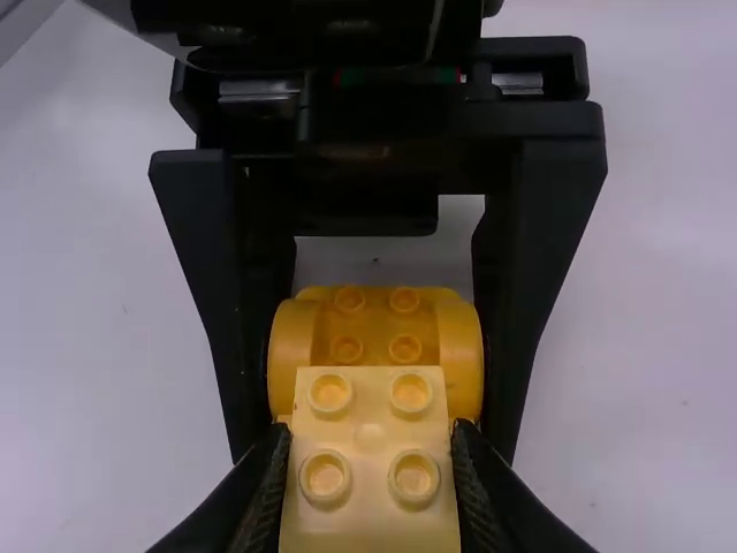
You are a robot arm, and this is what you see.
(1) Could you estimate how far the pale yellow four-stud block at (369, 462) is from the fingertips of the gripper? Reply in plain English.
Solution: Roughly 0.008 m.
